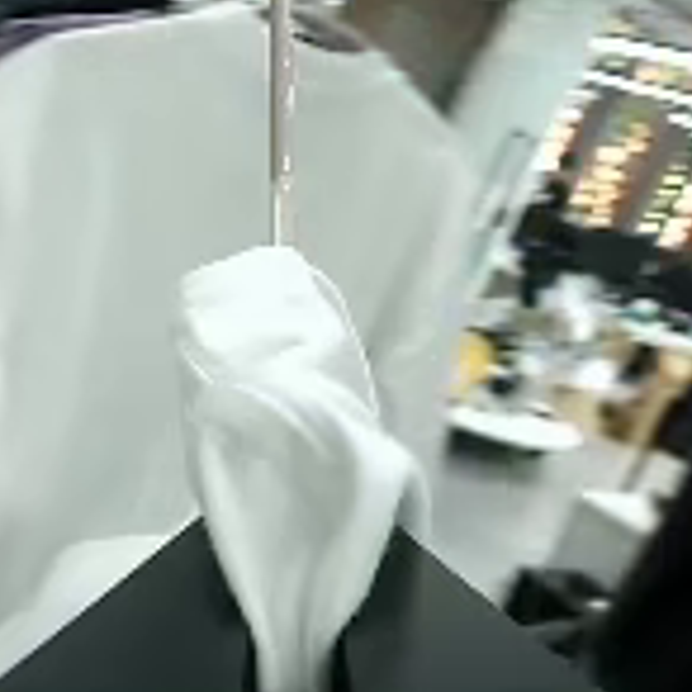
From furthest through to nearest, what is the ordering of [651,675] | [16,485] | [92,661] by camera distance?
[651,675], [16,485], [92,661]

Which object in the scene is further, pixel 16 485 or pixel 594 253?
pixel 594 253

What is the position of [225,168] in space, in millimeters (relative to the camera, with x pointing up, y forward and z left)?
(118, 718, 80)

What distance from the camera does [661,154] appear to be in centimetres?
512.1

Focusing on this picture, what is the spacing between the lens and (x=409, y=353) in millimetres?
831

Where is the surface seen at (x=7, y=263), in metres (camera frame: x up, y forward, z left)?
(0.048, 0.618, 0.195)

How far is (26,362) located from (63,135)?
0.453 ft

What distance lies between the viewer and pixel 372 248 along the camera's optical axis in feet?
2.60

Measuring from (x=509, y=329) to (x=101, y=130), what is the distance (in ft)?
13.97

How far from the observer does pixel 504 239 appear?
4800 mm

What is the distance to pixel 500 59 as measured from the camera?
4.71m

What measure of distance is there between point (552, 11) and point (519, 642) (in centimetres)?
483.8

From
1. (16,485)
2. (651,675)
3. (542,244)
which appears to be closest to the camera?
(16,485)

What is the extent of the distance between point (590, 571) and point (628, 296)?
8.024 ft

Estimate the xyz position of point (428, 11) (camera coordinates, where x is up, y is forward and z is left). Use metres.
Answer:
(1.349, 4.433, -0.332)

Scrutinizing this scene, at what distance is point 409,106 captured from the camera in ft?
2.58

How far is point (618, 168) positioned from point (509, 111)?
0.70m

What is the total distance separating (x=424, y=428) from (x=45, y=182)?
363 millimetres

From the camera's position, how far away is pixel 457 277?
0.85 m

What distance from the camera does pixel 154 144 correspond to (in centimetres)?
68.6

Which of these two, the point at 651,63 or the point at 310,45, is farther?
the point at 651,63

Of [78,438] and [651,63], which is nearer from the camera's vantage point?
[78,438]

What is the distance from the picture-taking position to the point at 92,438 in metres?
0.68
